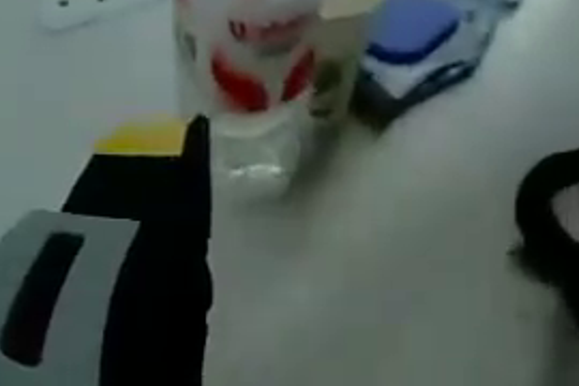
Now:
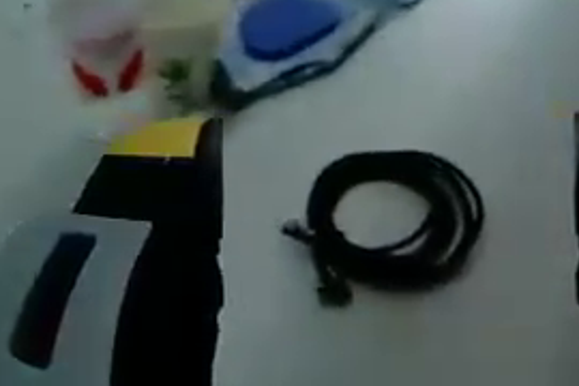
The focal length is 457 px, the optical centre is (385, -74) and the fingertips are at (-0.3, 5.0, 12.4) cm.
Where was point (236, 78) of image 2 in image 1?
[385, 83]
